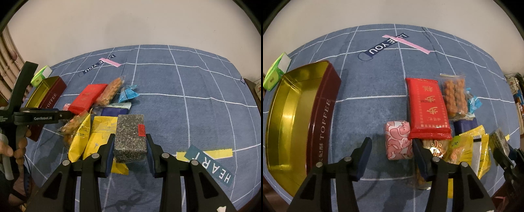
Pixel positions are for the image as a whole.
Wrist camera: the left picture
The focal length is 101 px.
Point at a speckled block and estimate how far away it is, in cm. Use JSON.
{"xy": [130, 138], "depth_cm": 10.3}
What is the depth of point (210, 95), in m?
0.19
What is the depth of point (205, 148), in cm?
13.4
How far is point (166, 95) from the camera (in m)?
0.21
